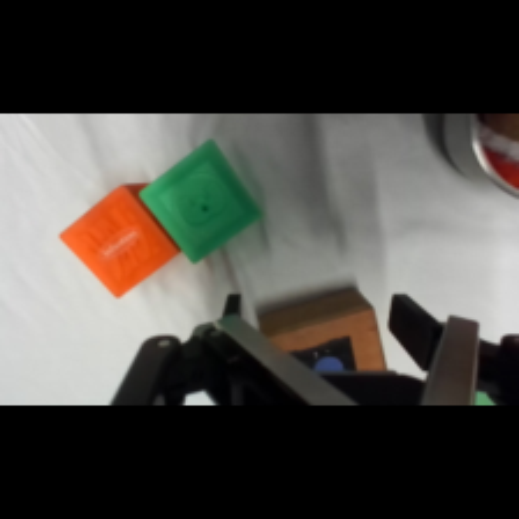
open gripper how much for the green block at pixel (x=200, y=200)?
(A) 0.051 m
(B) 0.087 m
A
